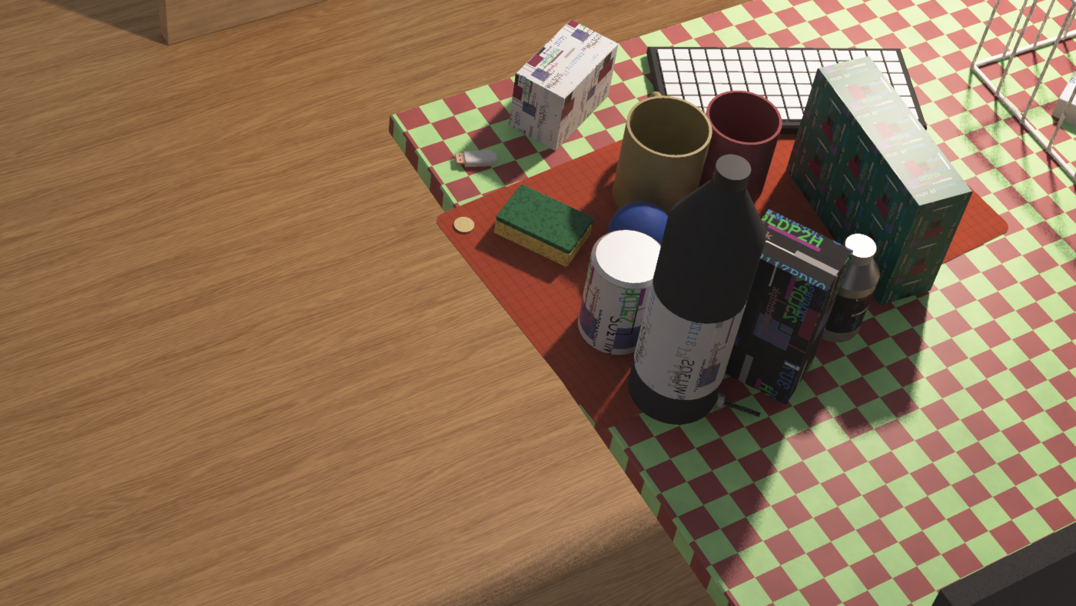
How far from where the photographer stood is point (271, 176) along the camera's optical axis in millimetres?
3106

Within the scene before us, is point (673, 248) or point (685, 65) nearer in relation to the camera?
point (673, 248)

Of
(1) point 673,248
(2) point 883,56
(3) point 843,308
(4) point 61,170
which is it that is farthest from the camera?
(4) point 61,170

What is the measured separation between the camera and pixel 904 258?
1787 mm

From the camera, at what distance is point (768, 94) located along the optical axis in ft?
6.564

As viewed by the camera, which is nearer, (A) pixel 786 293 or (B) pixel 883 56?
(A) pixel 786 293

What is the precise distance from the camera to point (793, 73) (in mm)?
2032

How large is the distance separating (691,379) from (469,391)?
122.5 centimetres

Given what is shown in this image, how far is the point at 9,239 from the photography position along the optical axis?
9.689 ft

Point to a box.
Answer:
(787, 307)

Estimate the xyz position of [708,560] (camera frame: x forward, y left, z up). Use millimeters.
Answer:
(1623, -155, -234)

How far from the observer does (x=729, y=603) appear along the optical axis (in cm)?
159.9

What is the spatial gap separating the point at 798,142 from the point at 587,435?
3.324 ft

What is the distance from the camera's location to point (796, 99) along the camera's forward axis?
2.000m

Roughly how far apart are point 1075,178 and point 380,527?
3.882ft

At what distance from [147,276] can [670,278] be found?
1557 millimetres

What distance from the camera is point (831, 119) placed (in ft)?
6.022

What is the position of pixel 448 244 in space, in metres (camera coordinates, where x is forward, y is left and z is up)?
(3.050, 0.153, 0.099)
